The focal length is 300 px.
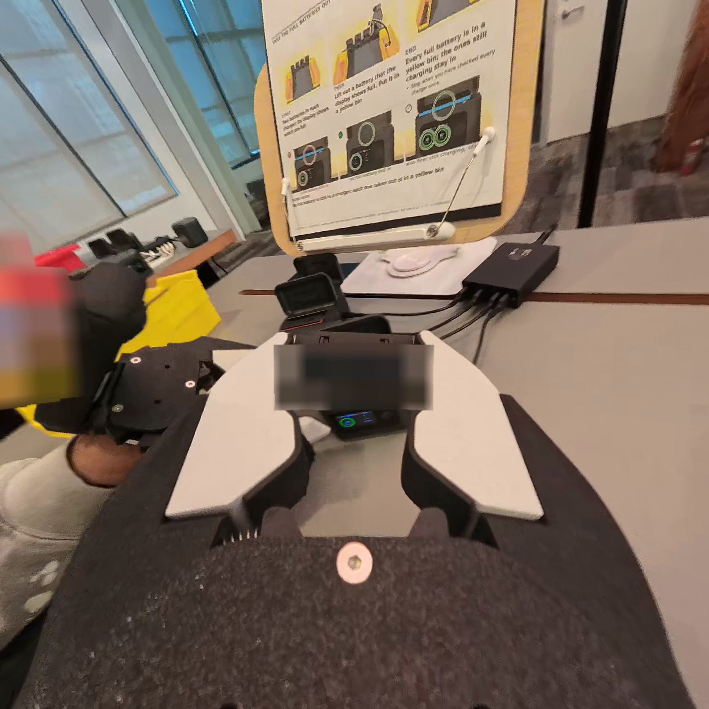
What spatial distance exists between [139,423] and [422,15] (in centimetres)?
40.7

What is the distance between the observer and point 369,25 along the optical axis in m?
0.294

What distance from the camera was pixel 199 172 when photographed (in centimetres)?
371.6

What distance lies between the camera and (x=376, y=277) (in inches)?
19.50

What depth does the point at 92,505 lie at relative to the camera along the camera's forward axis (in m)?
0.213

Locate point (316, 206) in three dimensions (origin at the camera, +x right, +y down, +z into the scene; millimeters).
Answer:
(-50, -195, 392)

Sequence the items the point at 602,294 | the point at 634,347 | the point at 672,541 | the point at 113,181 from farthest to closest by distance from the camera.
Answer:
1. the point at 113,181
2. the point at 602,294
3. the point at 634,347
4. the point at 672,541

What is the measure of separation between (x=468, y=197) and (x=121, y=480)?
14.66 inches

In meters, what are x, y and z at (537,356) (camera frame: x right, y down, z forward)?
(0.171, 0.002, 0.278)

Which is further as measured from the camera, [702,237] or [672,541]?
[702,237]

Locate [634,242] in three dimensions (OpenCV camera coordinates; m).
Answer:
(0.333, -0.133, 0.354)

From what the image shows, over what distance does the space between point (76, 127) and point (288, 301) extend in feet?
14.273

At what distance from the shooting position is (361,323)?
0.258 m

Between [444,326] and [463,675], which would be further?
[444,326]

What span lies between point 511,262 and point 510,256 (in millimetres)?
15

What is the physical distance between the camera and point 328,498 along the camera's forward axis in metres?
0.242

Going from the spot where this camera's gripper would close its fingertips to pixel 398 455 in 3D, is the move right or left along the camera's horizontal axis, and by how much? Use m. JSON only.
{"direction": "right", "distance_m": 0.037}

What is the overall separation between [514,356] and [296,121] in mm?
382

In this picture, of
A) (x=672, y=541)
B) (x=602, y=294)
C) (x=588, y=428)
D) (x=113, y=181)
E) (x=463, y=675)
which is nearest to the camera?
(x=463, y=675)

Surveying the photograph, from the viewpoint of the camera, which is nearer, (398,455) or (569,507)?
(569,507)

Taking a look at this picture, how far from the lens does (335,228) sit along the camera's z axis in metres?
0.384

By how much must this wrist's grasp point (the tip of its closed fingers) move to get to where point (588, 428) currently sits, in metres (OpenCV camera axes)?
(0.170, 0.062, 0.072)

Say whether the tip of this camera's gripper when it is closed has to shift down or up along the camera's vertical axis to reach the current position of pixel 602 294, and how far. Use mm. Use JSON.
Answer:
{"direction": "up", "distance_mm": 54}

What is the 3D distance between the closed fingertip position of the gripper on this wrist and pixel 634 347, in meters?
0.260

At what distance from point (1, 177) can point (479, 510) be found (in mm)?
4390

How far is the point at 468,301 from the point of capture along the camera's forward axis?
373 millimetres

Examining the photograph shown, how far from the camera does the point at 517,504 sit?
6.2cm
